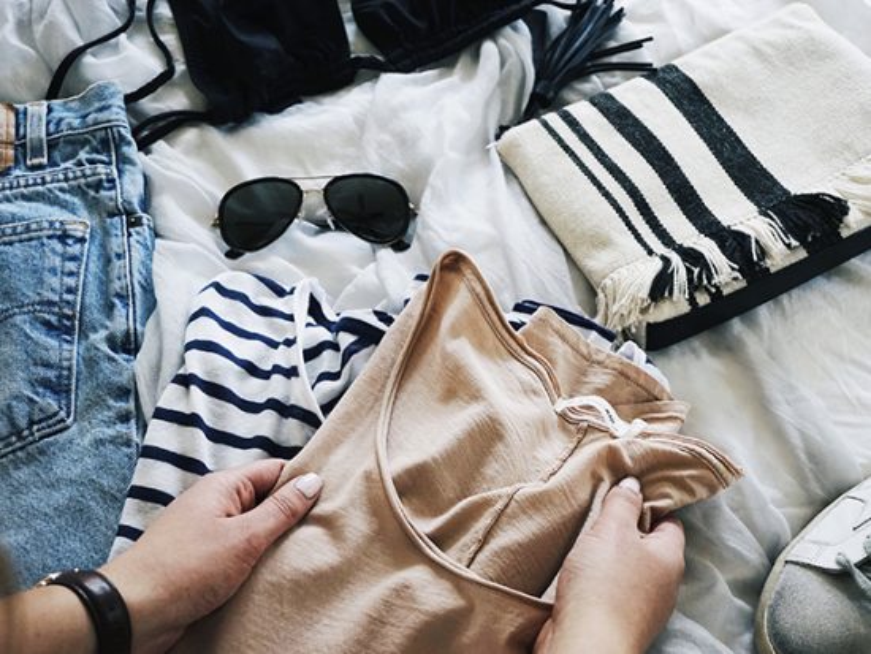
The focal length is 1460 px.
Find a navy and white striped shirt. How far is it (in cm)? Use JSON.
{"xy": [265, 380], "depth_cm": 95.4}
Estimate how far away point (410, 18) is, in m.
1.128
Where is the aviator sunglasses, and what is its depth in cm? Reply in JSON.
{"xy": [341, 200], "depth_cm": 106.2}
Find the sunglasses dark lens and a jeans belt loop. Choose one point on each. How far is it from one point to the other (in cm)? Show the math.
Sunglasses dark lens: pixel (258, 212), depth ≈ 104.9 cm
Jeans belt loop: pixel (37, 135), depth ≈ 104.0 cm
Gap in the image plane ≈ 16.6 cm
Depth gap = 104.9 − 104.0 = 0.9 cm
Total distance = √(gap in the image plane² + depth gap²) = √(16.6² + 0.9²) = 16.6 cm
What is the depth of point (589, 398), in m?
0.929
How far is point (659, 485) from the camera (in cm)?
91.0
